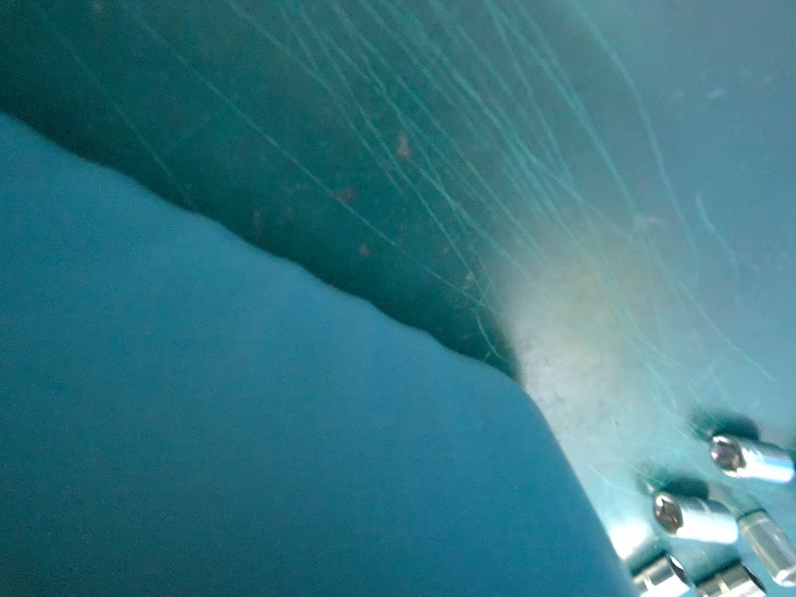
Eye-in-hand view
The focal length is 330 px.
To line the gripper up with the chrome socket at (788, 566), it needs to move 13.2 centimeters to the right.
The depth of the chrome socket at (788, 566) is 12.6 centimeters.
To bring the jaws onto the chrome socket at (788, 566) vertically in the wrist view, the gripper should travel 5.6 centimeters down.
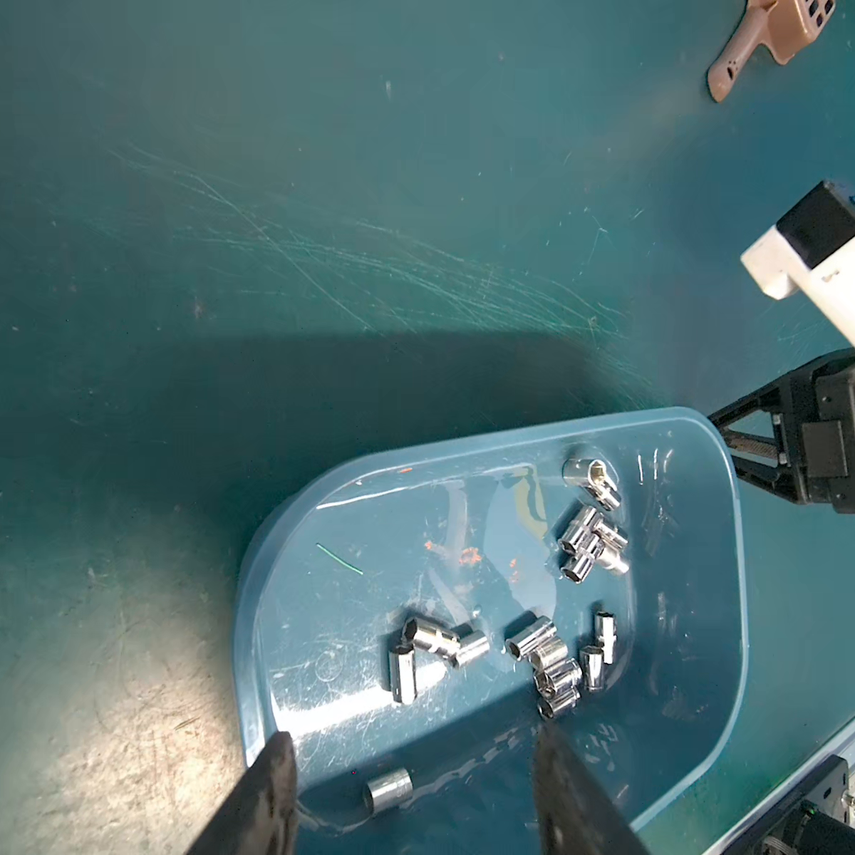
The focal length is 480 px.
To line the gripper up with the slim socket at (402, 654), it needs to move 0.7 centimeters to the left.
The depth of the slim socket at (402, 654) is 20.6 centimeters.
